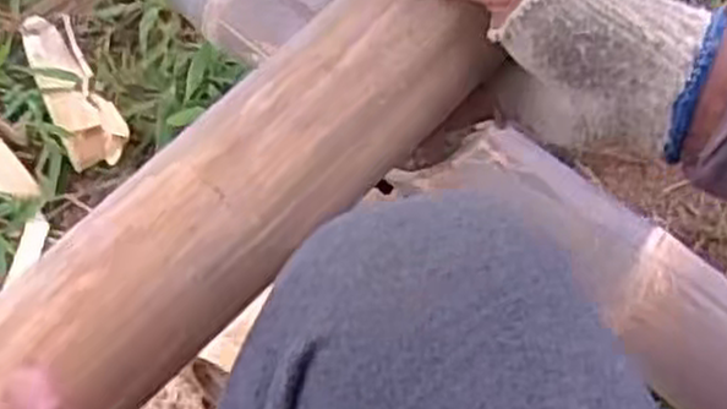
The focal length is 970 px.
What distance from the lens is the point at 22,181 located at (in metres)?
0.89

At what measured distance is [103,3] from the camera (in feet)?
3.40

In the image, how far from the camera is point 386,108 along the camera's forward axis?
0.41m

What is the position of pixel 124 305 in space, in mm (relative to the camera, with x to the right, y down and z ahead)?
(-93, 39, 385)

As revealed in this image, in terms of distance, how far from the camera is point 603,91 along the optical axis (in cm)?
40.5

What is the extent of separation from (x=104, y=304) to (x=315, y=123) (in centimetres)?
11.0

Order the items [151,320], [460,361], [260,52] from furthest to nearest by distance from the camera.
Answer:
[260,52] → [151,320] → [460,361]

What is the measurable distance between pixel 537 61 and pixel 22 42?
0.73 m

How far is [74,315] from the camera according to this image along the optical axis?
383 millimetres

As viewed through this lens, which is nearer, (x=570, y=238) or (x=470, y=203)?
(x=470, y=203)

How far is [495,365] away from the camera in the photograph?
29.5 cm

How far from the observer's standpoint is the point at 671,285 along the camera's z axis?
68.8cm

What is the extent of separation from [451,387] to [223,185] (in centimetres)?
14.5

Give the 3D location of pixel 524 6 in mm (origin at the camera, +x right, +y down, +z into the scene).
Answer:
(65, -80, 389)

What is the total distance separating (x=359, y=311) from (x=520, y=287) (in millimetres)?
52

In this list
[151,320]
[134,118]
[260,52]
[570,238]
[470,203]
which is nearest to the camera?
[470,203]

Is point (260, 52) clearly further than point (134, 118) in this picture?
No

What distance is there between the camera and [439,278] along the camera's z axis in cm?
30.5

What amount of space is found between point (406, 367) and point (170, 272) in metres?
0.13

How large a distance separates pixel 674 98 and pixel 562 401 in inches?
6.23

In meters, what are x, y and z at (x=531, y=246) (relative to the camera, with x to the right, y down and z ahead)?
(0.056, 0.014, 0.322)

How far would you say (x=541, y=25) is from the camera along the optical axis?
1.285 feet

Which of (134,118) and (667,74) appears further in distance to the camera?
(134,118)
